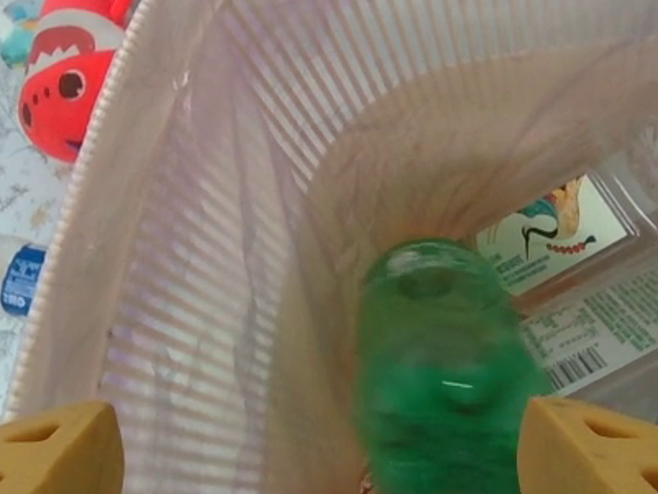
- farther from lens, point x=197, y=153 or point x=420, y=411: Point x=420, y=411.
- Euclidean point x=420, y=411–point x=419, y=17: 0.122 m.
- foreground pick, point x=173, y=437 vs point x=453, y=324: Point x=173, y=437.
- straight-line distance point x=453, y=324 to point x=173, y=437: 0.099 m.
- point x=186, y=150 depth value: 0.175 m.
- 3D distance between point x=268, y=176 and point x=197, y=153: 0.035 m.
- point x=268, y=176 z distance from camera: 0.210 m.
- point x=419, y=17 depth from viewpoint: 0.193 m.
